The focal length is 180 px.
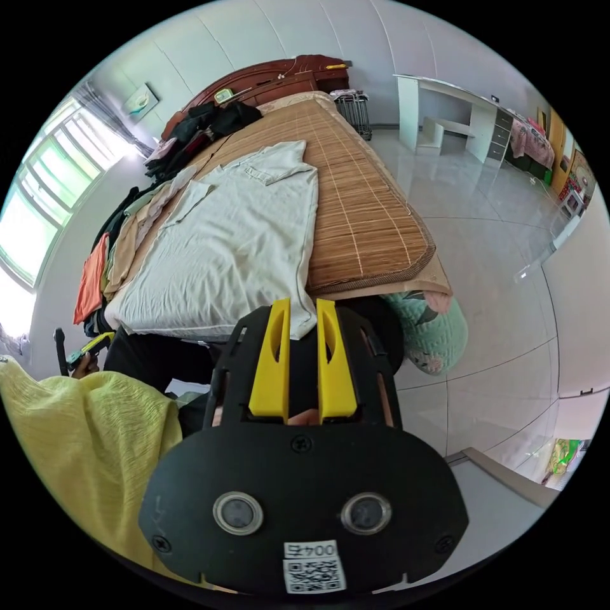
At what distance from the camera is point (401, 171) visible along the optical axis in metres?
1.058

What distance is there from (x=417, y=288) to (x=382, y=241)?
80 mm

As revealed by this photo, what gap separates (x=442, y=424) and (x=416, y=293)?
75.3cm

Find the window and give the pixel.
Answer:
(37, 216)

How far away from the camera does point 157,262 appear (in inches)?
15.82

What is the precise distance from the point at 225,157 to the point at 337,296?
95.3cm

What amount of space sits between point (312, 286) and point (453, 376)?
0.804 metres

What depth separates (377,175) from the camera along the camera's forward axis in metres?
0.305

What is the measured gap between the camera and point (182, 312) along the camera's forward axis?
0.287 meters

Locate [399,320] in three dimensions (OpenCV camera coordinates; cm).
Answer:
(15.1, 1.7, 26.2)

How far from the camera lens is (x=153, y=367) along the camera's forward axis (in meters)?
0.383

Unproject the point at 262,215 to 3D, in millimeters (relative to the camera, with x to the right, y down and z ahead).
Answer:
(-90, -193, 327)

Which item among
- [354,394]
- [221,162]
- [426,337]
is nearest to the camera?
[354,394]

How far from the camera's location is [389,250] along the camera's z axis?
0.711 feet

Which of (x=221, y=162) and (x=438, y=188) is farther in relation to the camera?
(x=438, y=188)

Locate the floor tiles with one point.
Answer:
(502, 253)

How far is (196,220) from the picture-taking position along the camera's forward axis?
0.433 meters

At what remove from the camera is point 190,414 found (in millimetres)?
213

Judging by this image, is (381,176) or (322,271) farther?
(381,176)
